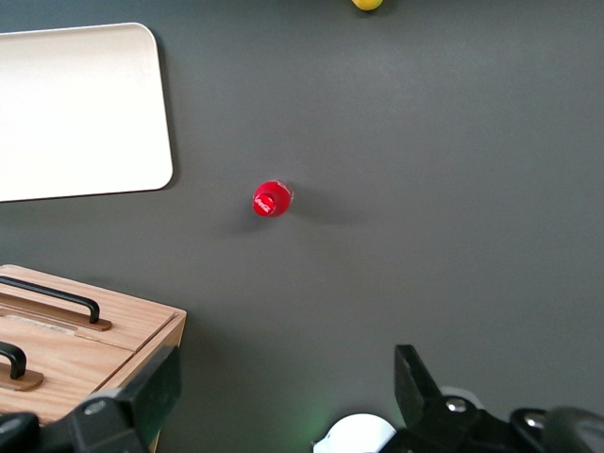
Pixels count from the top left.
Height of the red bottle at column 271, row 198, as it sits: 4.6 inches
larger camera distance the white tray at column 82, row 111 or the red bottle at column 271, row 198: The white tray
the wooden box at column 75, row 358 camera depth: 16.4 inches
